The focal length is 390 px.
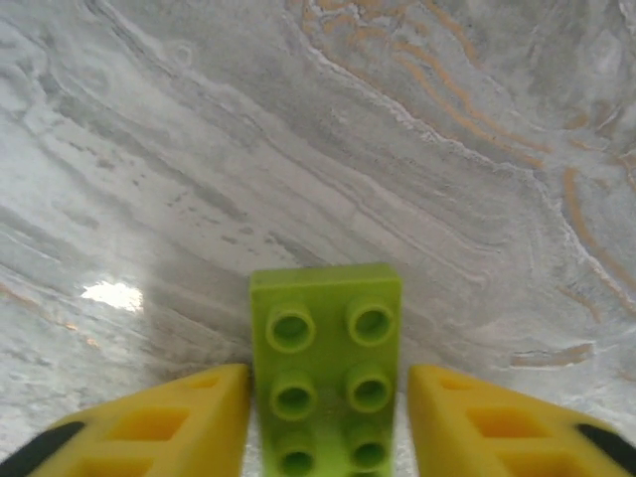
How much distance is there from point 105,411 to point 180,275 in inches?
1.12

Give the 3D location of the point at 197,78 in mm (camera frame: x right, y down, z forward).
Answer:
(-24, -31, 74)

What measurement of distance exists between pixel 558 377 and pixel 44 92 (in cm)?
13.7

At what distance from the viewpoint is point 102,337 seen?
0.09 meters

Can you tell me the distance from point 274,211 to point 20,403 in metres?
0.07

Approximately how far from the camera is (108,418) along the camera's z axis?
6.5cm

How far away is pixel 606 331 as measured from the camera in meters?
0.10

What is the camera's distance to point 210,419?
0.06m

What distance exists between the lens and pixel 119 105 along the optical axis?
2.88 inches

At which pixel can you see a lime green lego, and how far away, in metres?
(328,359), 0.083 metres

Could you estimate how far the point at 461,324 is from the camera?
97 mm

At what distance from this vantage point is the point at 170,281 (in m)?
0.08

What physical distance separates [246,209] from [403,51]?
0.04m

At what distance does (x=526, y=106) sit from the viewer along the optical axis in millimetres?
84

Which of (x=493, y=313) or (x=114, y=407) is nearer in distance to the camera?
(x=114, y=407)

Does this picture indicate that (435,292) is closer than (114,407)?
No

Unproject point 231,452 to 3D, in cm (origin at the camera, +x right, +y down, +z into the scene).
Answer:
(-1.8, 4.1, 7.4)

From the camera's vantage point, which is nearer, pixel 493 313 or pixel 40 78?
pixel 40 78
